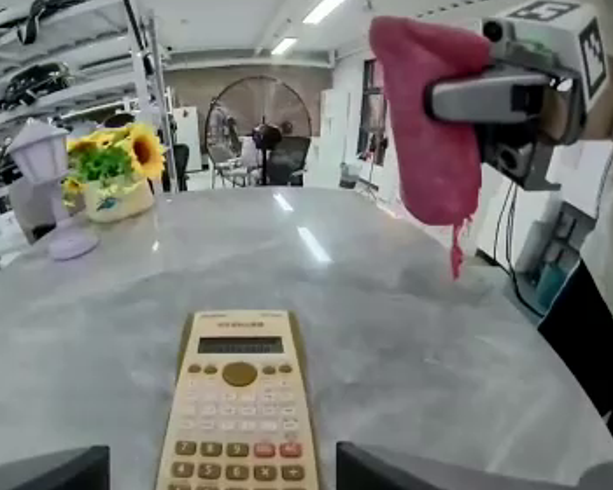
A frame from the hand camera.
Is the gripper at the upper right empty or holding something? It is holding a pinkish-red, cloth-like item.
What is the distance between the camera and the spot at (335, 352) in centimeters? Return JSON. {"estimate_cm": 18.6}
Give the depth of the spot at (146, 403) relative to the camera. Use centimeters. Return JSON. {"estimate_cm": 11.9}
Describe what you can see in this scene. A beige calculator lies on a shiny grey tabletop, with a white lantern-shaped object and a pot of sunflowers further back on the left. At the upper right, a robotic gripper holds a pinkish-red cloth-like item above the table. A large round fan, chairs and shelving are visible in the room behind.
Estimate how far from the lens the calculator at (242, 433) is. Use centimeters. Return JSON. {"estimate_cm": 10.3}
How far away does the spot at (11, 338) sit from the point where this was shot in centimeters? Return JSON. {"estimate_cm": 13.3}
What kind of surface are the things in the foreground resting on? A shiny grey tabletop
